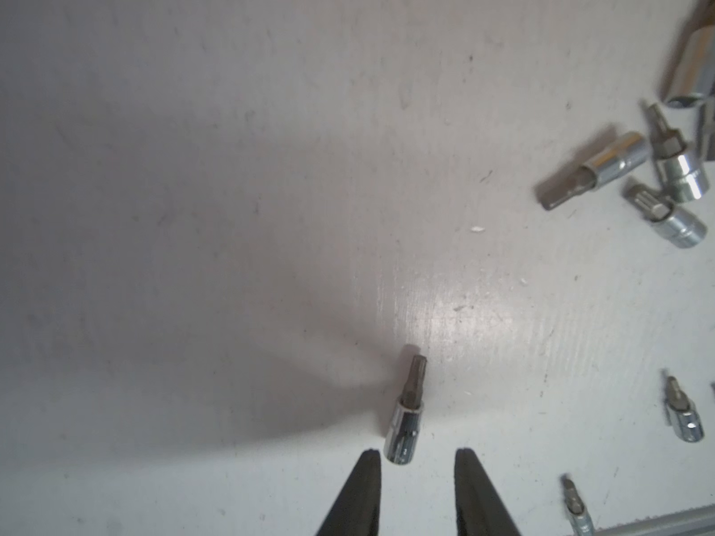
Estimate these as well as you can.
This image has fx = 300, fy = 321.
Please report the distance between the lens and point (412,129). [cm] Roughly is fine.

9

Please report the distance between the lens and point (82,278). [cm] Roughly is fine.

9

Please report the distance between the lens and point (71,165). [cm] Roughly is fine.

8

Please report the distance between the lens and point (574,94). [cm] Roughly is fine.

9

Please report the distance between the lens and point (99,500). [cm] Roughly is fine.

11

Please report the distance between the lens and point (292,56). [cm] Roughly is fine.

8

